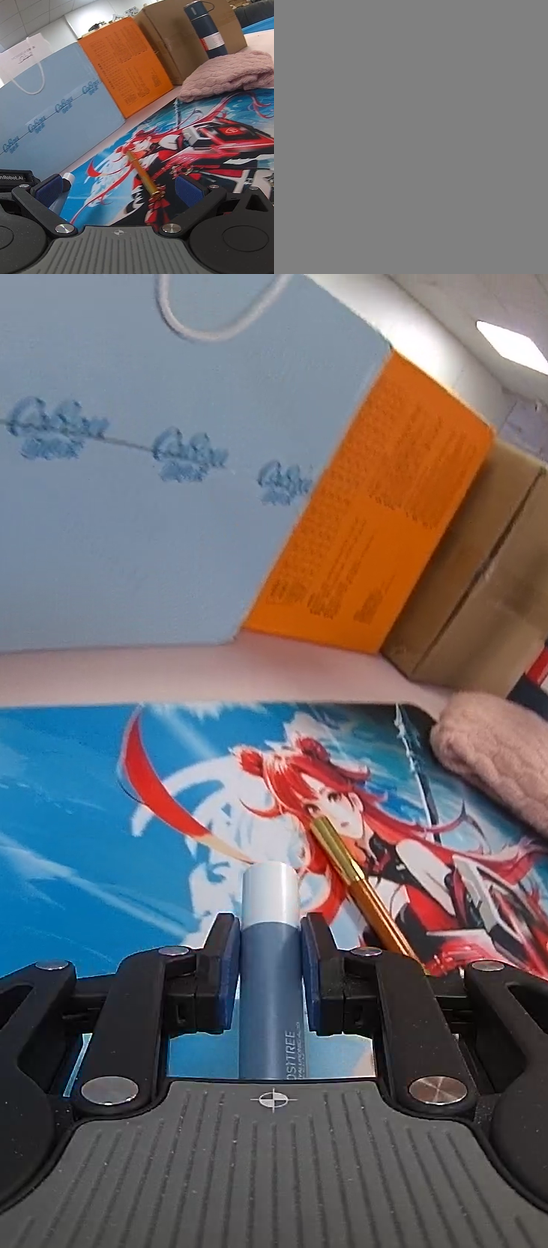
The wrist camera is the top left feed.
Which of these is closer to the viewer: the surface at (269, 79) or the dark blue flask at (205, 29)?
the surface at (269, 79)
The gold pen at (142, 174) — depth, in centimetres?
25.4 centimetres
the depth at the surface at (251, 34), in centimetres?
75.9 centimetres
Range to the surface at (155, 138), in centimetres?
35.2 centimetres
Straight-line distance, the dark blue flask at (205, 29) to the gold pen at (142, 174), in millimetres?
425 millimetres
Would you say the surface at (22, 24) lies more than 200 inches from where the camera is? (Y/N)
N
